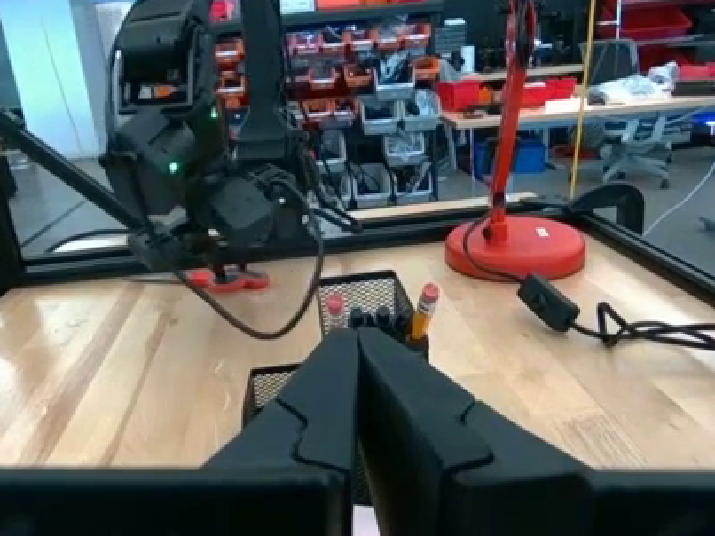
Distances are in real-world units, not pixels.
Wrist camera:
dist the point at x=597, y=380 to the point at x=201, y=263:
42.0 centimetres
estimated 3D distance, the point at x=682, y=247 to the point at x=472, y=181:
115.7 centimetres
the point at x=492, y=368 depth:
46.0 centimetres
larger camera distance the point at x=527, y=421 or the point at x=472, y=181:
The point at x=472, y=181
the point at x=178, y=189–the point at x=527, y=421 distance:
32.5 centimetres
